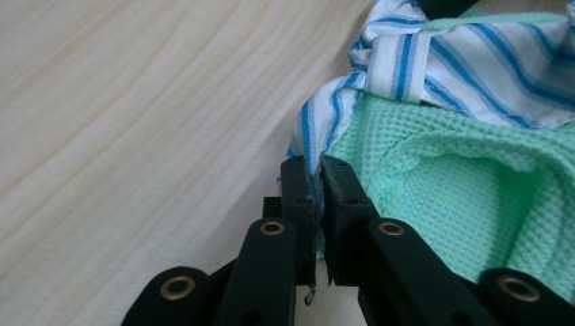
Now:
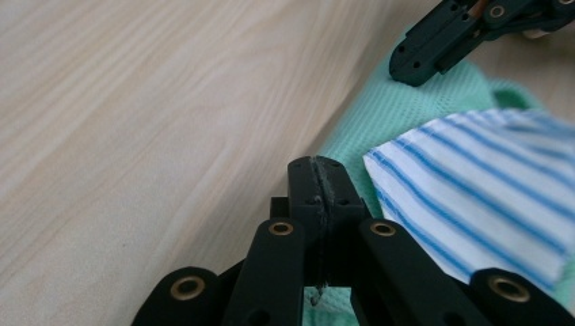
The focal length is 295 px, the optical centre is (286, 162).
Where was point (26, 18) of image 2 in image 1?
[174, 81]
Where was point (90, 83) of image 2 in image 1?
[245, 161]
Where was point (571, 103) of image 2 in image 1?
out of view
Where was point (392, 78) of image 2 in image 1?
moved
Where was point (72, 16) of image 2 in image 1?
[219, 76]
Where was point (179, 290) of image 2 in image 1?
on the gripper
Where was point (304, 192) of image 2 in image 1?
on the gripper
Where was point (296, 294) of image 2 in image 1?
on the gripper
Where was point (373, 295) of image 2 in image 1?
on the gripper
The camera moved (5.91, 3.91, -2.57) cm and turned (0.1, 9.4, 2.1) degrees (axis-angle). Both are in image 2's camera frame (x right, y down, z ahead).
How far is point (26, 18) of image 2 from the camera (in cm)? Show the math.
Same point in image 1: (174, 81)
Lens distortion: small
Without the rotation = (174, 81) rotated by (-0.1, -9.4, -2.1) degrees = (111, 80)
Parallax in x = 111 − 26 = 85 px
Pixels from centre = 111 − 286 = -175 px
Depth = (focal length × move right − pixels from centre × move ahead) ÷ parallax = (295 × 5.91 − (-175) × (-2.57)) ÷ 85 = (1743.45 − 449.75) ÷ 85 = 1293.7 ÷ 85 = 15.2 cm
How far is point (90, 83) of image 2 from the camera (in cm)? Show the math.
Same point in image 1: (245, 161)
Lens distortion: small
Without the rotation = (245, 161) rotated by (-0.1, -9.4, -2.1) degrees = (194, 164)
Parallax in x = 194 − 90 = 104 px
Pixels from centre = 194 − 286 = -92 px
Depth = (focal length × move right − pixels from centre × move ahead) ÷ parallax = (295 × 5.91 − (-92) × (-2.57)) ÷ 104 = (1743.45 − 236.44) ÷ 104 = 1507.01 ÷ 104 = 14.5 cm
